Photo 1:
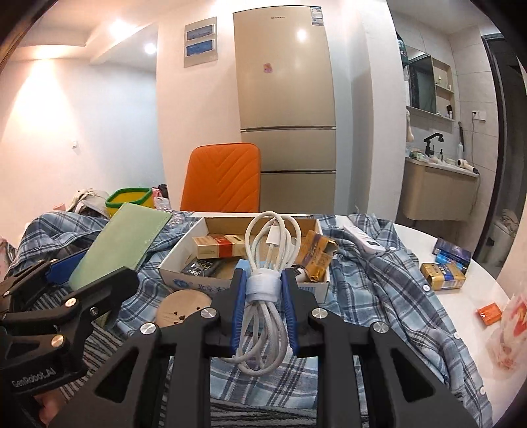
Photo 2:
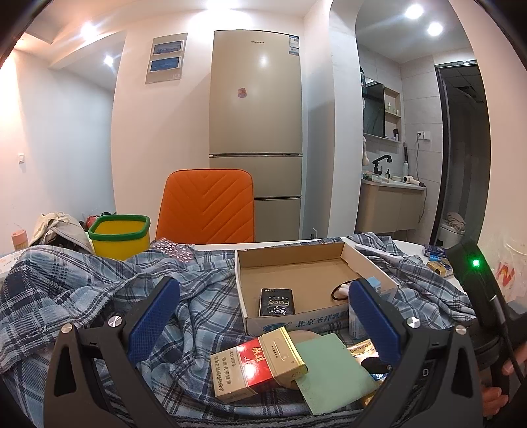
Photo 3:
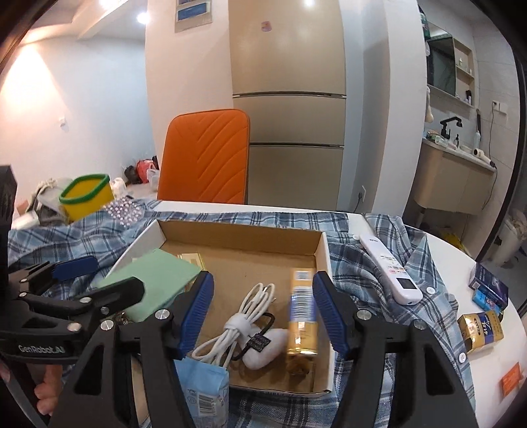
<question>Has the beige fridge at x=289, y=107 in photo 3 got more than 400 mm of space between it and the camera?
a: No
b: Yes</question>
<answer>b: Yes</answer>
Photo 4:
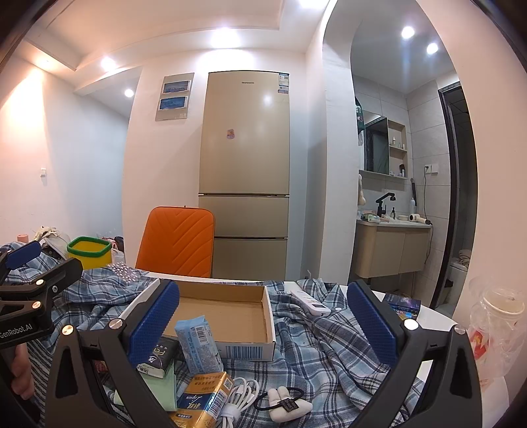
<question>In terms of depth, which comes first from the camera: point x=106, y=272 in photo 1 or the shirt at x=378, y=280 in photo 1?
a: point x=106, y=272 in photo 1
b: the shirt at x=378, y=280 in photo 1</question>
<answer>a: point x=106, y=272 in photo 1</answer>
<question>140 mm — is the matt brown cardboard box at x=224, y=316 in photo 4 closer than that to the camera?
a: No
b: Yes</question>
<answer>a: No</answer>
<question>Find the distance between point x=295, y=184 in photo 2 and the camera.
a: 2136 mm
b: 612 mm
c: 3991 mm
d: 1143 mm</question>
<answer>d: 1143 mm</answer>
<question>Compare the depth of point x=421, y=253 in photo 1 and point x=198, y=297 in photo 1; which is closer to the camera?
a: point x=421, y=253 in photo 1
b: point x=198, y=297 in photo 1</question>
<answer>b: point x=198, y=297 in photo 1</answer>
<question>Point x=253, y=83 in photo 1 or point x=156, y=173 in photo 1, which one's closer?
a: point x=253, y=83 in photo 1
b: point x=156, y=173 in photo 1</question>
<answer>a: point x=253, y=83 in photo 1</answer>
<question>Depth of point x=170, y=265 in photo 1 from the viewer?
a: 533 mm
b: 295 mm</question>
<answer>b: 295 mm</answer>
